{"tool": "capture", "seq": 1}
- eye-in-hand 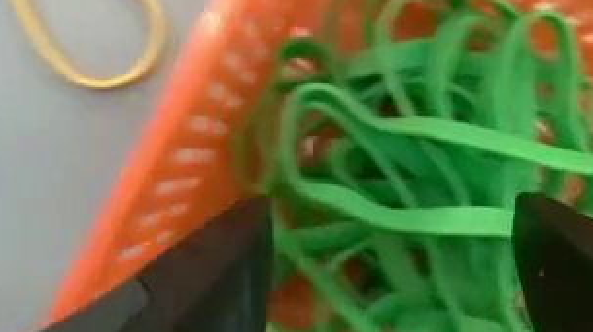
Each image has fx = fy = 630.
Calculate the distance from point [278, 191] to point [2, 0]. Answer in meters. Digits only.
0.083
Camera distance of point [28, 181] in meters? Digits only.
0.161
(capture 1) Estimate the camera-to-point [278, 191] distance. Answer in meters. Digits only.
0.148
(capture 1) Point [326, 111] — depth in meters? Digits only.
0.138
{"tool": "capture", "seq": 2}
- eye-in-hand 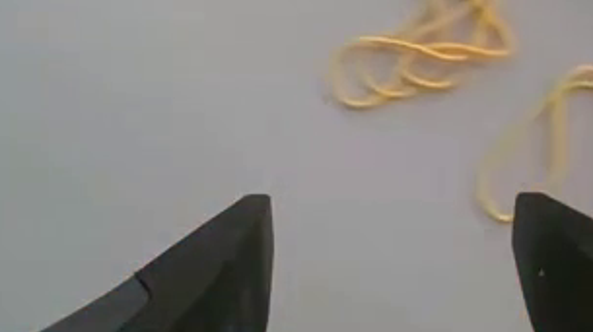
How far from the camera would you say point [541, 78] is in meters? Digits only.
0.269
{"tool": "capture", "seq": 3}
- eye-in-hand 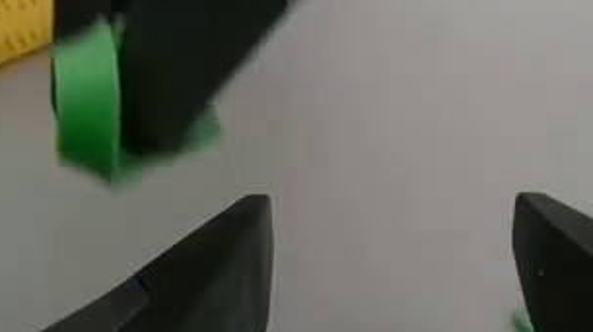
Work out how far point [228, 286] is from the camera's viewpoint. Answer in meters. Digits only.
0.078
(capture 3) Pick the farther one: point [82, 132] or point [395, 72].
point [395, 72]
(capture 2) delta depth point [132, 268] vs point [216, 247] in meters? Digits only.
0.172
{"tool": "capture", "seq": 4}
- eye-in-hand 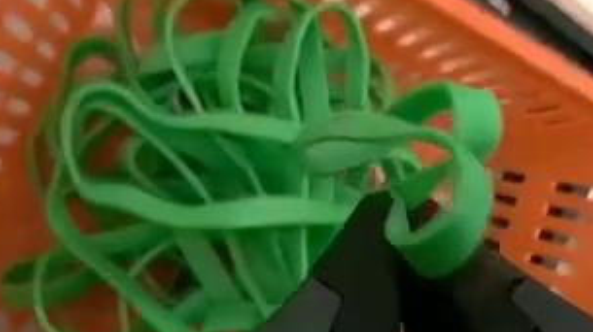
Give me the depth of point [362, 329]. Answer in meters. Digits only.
0.064
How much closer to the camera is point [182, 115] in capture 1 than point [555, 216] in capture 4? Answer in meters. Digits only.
0.063
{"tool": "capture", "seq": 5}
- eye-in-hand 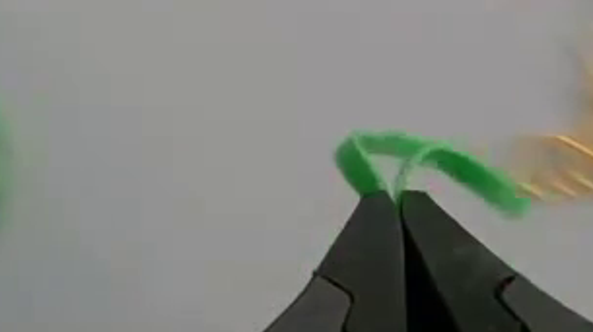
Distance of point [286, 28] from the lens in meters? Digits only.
0.268
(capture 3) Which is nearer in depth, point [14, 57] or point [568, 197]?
point [568, 197]
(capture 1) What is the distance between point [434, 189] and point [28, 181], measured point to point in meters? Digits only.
0.099
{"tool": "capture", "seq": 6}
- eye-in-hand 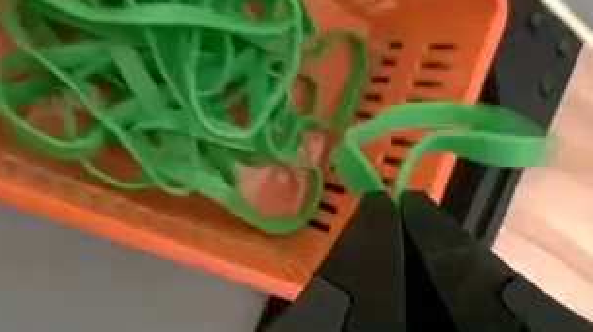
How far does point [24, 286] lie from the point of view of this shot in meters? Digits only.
0.195
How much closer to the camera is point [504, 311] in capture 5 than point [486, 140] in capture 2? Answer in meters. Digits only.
0.198
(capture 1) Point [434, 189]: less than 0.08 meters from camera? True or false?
False
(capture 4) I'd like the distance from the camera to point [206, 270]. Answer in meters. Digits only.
0.144
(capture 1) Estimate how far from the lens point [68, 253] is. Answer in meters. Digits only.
0.164
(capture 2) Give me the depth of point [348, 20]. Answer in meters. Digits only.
0.279
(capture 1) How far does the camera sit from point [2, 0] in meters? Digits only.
0.157
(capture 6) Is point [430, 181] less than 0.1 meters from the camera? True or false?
False
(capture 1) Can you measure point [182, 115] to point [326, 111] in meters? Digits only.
0.038
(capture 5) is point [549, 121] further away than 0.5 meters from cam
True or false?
False
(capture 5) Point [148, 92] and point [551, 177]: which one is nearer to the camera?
point [148, 92]
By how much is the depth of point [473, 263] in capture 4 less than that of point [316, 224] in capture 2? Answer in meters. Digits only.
0.179
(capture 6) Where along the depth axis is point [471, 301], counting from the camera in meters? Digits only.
0.070
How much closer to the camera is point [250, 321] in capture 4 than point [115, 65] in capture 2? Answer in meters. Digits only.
0.134
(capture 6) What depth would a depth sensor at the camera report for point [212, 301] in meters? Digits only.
0.223
